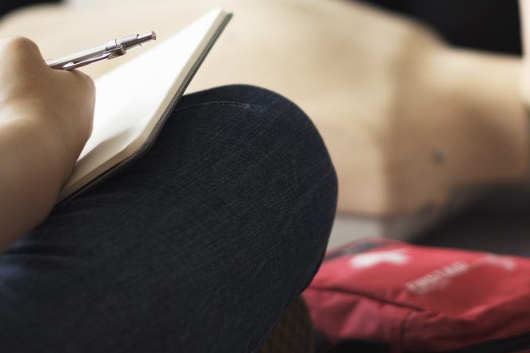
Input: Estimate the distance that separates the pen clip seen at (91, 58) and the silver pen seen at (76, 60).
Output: 0.4 inches
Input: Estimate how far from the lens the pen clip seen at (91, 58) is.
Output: 32.6 inches
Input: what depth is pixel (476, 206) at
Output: 53.5 inches
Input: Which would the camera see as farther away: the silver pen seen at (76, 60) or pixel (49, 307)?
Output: The silver pen seen at (76, 60)
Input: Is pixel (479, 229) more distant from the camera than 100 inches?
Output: No
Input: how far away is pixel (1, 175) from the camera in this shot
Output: 26.4 inches
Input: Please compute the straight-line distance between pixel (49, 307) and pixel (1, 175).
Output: 2.8 inches
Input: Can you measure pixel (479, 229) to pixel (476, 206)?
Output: 1.5 inches
